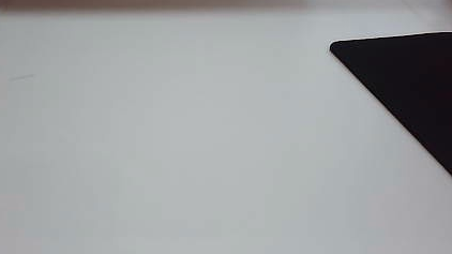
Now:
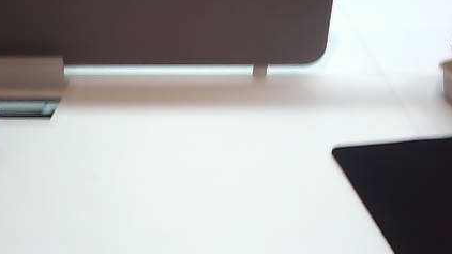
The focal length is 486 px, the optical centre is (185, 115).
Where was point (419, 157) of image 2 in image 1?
[437, 50]
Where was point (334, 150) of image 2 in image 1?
[333, 46]
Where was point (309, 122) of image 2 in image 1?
[300, 22]
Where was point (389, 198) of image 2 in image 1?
[406, 89]
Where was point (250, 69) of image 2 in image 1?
out of view
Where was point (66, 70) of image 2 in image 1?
out of view
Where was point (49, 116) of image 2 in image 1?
out of view
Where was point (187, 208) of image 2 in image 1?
[149, 104]
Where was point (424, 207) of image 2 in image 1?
out of view
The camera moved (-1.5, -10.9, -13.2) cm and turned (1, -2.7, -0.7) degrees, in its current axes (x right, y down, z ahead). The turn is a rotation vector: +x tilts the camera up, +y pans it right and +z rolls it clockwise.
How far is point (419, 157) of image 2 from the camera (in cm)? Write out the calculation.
In image 1: (437, 50)
Lens distortion: small
Corrected for the turn = (437, 50) rotated by (-1, 2.7, 0.7) degrees = (467, 60)
Parallax in y = 60 − 157 = -97 px
Pixels from centre = 60 − 115 = -55 px
Depth = (focal length × move down − pixels from centre × move ahead) / parallax = (486 × (-10.9) − (-55) × (-13.2)) / (-97) = (-5297.4 − 726) / (-97) = -6023.4 / (-97) = 62.1 cm
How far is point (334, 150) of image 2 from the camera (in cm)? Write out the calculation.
In image 1: (333, 46)
Lens distortion: small
Corrected for the turn = (333, 46) rotated by (-1, 2.7, 0.7) degrees = (359, 56)
Parallax in y = 56 − 150 = -94 px
Pixels from centre = 56 − 115 = -59 px
Depth = (focal length × move down − pixels from centre × move ahead) / parallax = (486 × (-10.9) − (-59) × (-13.2)) / (-94) = (-5297.4 − 778.8) / (-94) = -6076.2 / (-94) = 64.6 cm
